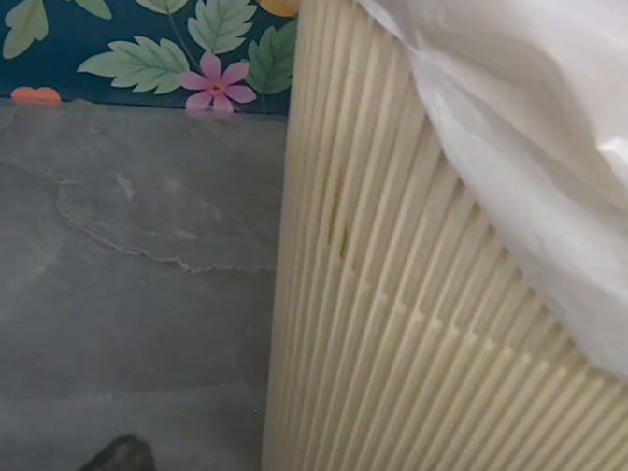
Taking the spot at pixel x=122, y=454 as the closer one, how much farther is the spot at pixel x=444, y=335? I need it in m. 0.092
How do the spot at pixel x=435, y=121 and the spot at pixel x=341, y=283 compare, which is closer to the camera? spot at pixel x=435, y=121
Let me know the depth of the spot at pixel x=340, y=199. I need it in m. 0.177
